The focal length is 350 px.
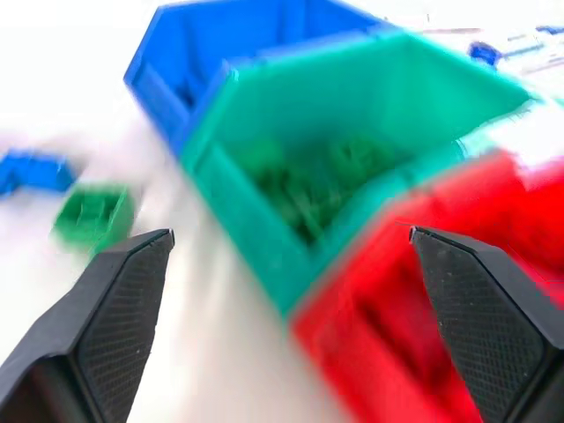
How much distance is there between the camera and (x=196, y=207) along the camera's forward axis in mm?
218

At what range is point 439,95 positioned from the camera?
0.722ft

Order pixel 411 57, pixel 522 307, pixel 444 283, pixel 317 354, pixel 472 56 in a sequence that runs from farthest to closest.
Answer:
pixel 472 56 > pixel 411 57 > pixel 317 354 > pixel 444 283 > pixel 522 307

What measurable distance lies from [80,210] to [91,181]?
0.044 metres

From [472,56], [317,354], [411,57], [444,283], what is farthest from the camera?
[472,56]

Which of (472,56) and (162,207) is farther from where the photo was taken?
(472,56)

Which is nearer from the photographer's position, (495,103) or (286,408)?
(286,408)

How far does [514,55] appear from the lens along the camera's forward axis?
352 mm

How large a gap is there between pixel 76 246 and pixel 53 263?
0.046 feet

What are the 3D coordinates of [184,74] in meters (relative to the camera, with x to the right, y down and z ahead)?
(-0.075, -0.110, 0.282)

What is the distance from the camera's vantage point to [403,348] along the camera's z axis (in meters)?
0.123

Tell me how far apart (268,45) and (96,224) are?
0.215 m

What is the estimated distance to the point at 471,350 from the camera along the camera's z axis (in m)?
0.074

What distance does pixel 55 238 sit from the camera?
199 millimetres

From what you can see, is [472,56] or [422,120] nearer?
[422,120]

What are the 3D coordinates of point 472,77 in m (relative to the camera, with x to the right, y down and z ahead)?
(0.114, -0.077, 0.202)

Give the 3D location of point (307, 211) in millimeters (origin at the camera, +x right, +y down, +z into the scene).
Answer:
(16, 1, 194)

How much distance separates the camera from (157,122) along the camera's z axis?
0.231 meters

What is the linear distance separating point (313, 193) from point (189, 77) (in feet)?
0.520

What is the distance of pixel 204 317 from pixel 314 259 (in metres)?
0.067

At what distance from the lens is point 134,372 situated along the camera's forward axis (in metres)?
0.072

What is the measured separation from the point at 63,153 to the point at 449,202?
25.4cm

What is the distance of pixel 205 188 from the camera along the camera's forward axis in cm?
19.1
